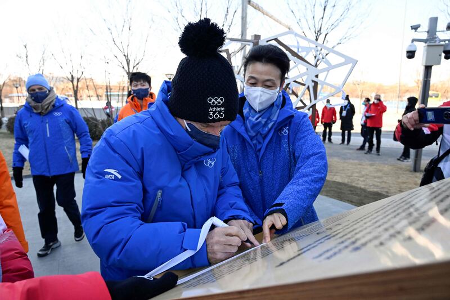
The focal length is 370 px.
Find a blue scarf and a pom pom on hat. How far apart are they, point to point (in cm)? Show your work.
Blue scarf: at (261, 121), depth ≈ 144.9 cm
Pom pom on hat: at (201, 39), depth ≈ 105.1 cm
Gap across the image ≈ 29.2 cm
Depth gap = 144.9 − 105.1 = 39.8 cm
Distance = √(gap across the image² + depth gap²) = √(29.2² + 39.8²) = 49.4 cm
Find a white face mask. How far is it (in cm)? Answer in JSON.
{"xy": [260, 97], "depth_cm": 147.6}
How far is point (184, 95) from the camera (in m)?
1.069
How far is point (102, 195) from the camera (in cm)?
96.7
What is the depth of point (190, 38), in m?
1.059
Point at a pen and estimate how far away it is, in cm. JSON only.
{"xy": [223, 224], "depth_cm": 103.0}
